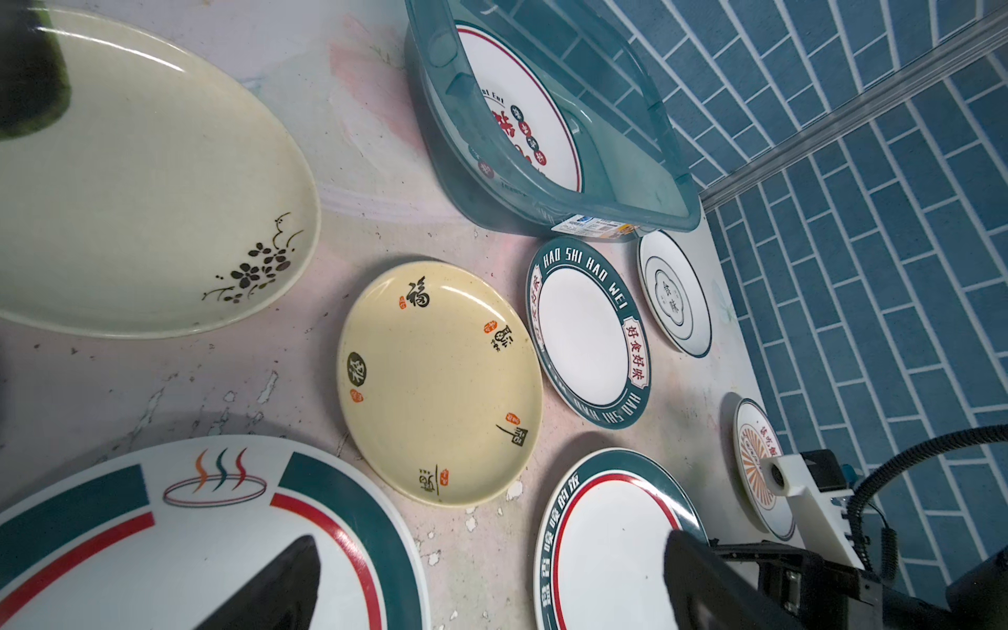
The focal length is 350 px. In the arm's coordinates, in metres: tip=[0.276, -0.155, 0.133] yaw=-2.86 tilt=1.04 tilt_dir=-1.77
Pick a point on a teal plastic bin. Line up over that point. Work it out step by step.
Teal plastic bin: pixel (491, 180)
Spot straight below the gripper: (355, 521)
Gap right in the image ~ 0.046 m
Gap up in the image ~ 0.197 m
Image right, in the arm's axes = (cos(yaw), sin(yaw)) = (cos(-2.86), sin(-2.86)) = (-0.961, -0.278)
Image up, in the arm's axes = (-sin(yaw), cos(yaw)) = (0.278, -0.961)
Move = gap right * image right + gap up * image up = 0.046 * (-0.961, -0.278) + 0.197 * (0.278, -0.961) = (0.011, -0.202) m
New position = tip + move = (0.276, -0.155) + (0.011, -0.202) = (0.287, -0.357) m
Length of the move = sqrt(0.011**2 + (-0.202)**2) = 0.202 m
Already lined up (within 0.02 m)? 0.202 >= 0.02, so no
